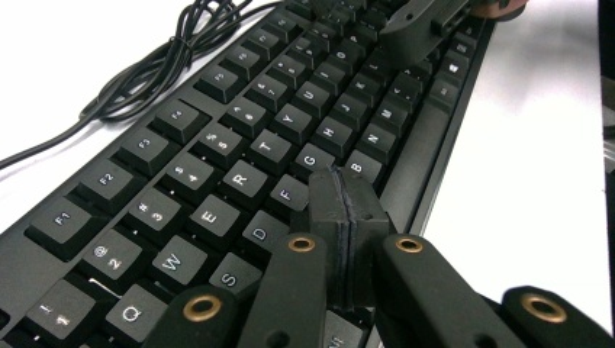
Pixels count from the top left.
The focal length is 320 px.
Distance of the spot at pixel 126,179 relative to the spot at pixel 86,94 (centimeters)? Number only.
7.6
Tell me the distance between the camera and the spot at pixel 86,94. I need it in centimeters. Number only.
15.8
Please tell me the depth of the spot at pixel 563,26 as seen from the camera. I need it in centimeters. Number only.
26.8
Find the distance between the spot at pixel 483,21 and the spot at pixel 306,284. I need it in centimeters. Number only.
24.6
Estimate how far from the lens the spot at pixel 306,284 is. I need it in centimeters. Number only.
5.5
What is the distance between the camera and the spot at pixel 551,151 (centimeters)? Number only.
18.2
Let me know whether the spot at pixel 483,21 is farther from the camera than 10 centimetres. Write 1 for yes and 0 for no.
1
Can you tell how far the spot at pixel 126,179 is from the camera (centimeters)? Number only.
11.4
